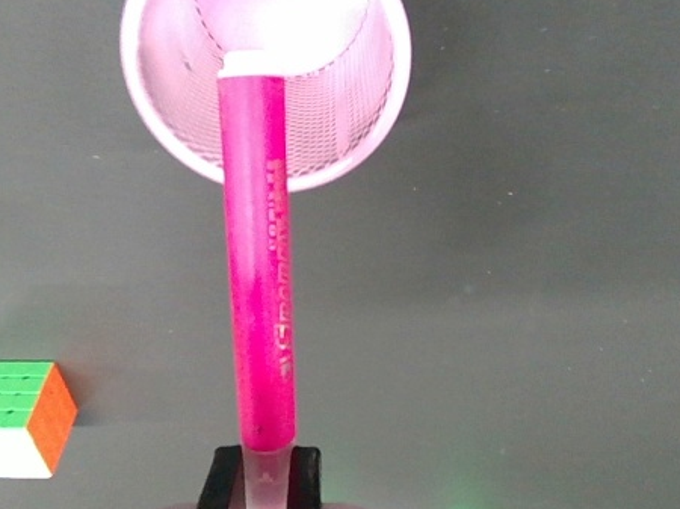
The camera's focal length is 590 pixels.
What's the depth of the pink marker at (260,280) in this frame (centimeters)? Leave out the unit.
13.8
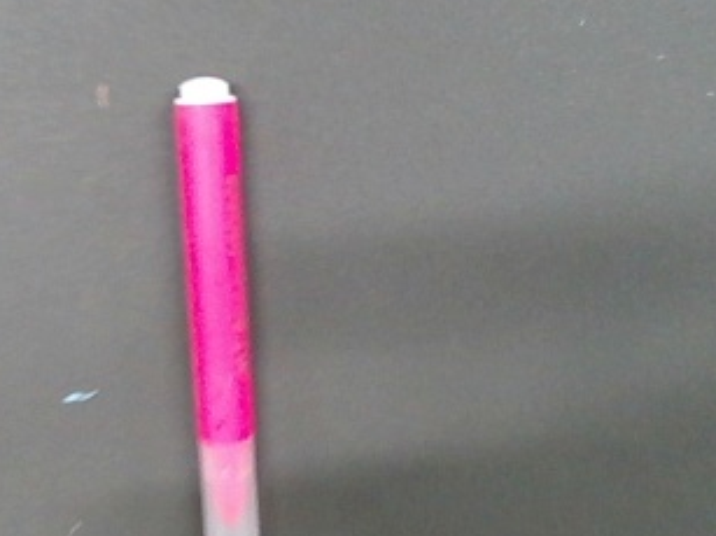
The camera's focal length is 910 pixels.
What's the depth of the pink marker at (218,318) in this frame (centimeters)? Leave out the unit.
24.5
